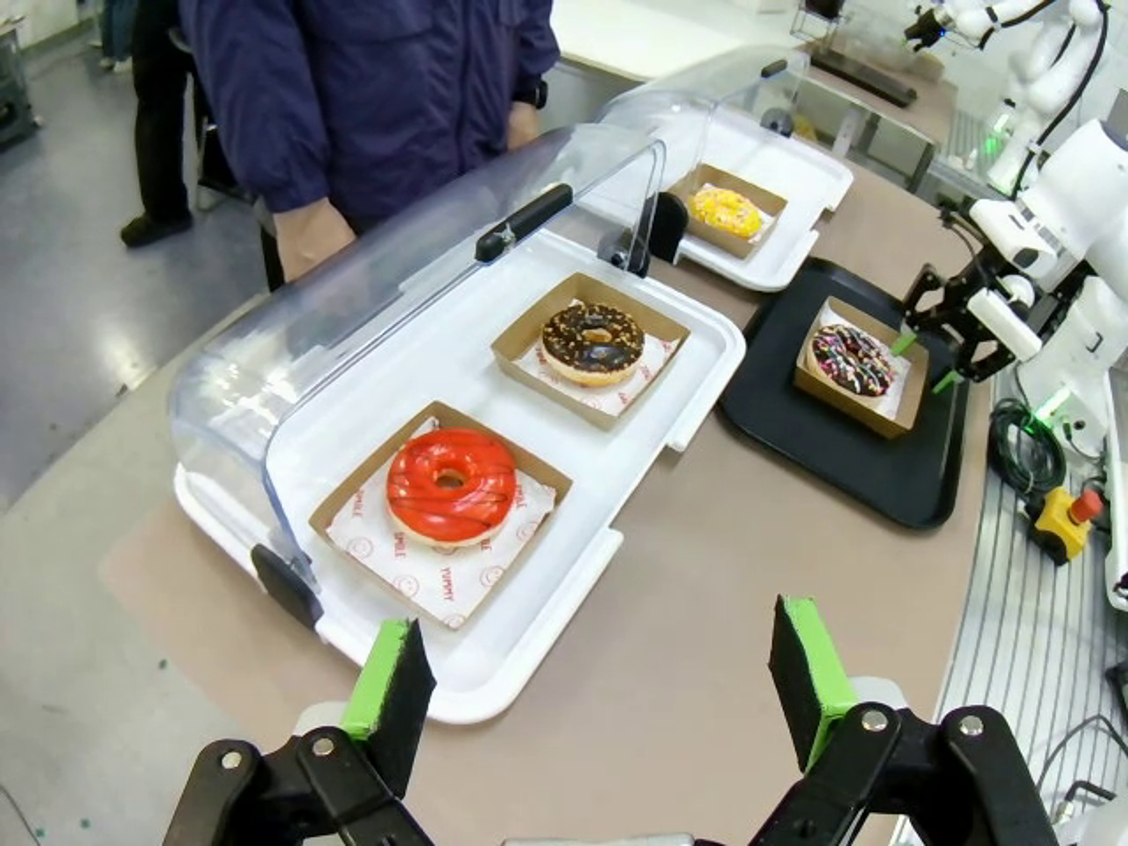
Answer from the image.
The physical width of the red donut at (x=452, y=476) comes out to 4in.
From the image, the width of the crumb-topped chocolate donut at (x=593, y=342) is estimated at 4in.
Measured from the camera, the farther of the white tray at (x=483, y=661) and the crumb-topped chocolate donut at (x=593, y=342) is the crumb-topped chocolate donut.
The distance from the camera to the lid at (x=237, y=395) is 12in.
